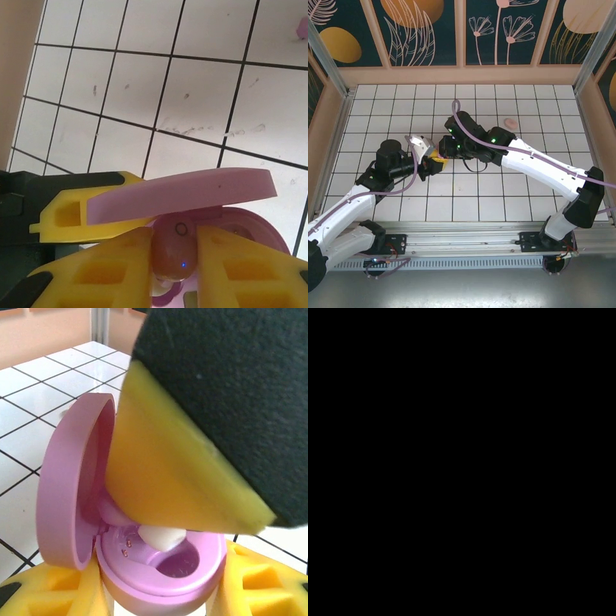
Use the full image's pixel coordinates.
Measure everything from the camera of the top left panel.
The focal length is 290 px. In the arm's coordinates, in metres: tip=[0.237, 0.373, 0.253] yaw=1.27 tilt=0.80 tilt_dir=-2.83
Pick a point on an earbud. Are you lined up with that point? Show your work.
Earbud: pixel (168, 238)
Spot straight below the gripper: (175, 241)
Gap right in the picture ≈ 0.003 m
Gap up in the picture ≈ 0.003 m
Picture right, in the arm's axes = (cos(yaw), sin(yaw)) = (cos(1.27), sin(1.27)) = (0.296, 0.955)
Picture up, in the arm's axes = (-sin(yaw), cos(yaw)) = (-0.955, 0.296)
Move = gap right * picture right + gap up * picture up = 0.003 * (0.296, 0.955) + 0.003 * (-0.955, 0.296) = (-0.002, 0.004) m
Target = tip + move = (0.237, 0.373) + (-0.002, 0.004) = (0.235, 0.377) m
Distance to move = sqrt((-0.002)^2 + 0.004^2) = 0.004 m
Lined up (within 0.02 m)? 0.004 < 0.02, so yes
